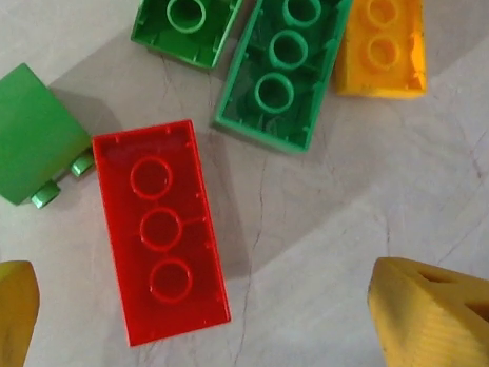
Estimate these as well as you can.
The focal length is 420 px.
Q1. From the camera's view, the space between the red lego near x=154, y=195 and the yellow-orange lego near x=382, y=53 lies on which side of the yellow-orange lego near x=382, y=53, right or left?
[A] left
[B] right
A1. [A]

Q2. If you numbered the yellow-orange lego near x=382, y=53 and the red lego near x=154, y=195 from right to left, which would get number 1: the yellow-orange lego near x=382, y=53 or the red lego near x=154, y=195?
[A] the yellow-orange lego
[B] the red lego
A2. [A]

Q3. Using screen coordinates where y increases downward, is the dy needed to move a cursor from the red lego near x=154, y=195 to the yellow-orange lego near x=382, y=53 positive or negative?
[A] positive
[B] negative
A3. [B]

